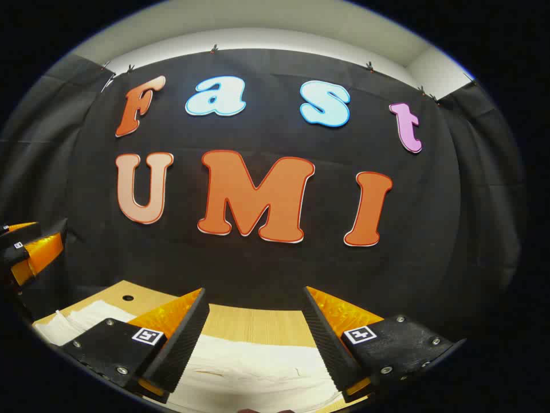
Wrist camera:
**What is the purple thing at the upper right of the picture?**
A letter t

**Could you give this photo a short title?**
Gripper facing a lettered backdrop

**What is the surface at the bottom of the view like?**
It is a light wooden surface partly covered by a pale cloth.

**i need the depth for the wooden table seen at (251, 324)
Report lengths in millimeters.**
about 531 mm

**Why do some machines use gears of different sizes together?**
Gears of different sizes let a machine trade speed for turning force, or the other way round.

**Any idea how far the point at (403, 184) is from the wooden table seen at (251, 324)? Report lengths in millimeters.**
about 819 mm

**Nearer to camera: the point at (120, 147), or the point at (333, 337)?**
the point at (333, 337)

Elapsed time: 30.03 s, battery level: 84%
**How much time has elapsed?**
30.03 s

